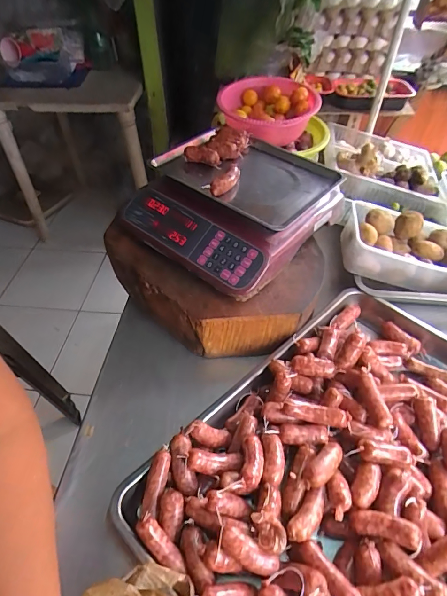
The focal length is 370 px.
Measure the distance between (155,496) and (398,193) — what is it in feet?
2.733

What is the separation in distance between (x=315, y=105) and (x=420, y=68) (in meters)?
0.850

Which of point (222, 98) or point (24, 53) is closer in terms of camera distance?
point (222, 98)

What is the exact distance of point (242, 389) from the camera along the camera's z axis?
598 mm

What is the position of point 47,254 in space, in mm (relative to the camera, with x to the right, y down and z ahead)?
(-944, -230, 1974)

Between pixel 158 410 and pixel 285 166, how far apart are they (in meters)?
0.534

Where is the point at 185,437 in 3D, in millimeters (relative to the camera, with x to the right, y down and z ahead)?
(-53, 193, 507)

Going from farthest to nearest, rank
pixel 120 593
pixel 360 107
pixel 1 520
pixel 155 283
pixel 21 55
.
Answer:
pixel 21 55 → pixel 360 107 → pixel 155 283 → pixel 120 593 → pixel 1 520

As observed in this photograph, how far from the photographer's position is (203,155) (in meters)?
0.728

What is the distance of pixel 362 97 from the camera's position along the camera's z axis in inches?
41.51

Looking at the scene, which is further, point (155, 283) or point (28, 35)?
point (28, 35)

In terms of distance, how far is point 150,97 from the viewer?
147.7 cm

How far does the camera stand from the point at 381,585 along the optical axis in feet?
1.319

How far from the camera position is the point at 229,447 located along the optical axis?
537mm

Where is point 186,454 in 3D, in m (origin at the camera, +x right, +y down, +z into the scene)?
(-0.049, 0.206, 0.483)

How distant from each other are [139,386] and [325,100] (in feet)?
3.004

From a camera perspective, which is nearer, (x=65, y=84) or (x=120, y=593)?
(x=120, y=593)

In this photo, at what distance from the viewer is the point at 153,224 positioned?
71.3cm

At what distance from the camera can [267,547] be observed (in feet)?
1.381

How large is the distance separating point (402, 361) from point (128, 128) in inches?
51.90

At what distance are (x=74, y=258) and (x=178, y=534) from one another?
174.4cm

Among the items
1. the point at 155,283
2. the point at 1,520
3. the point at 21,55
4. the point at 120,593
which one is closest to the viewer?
the point at 1,520

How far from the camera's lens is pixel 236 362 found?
681 mm
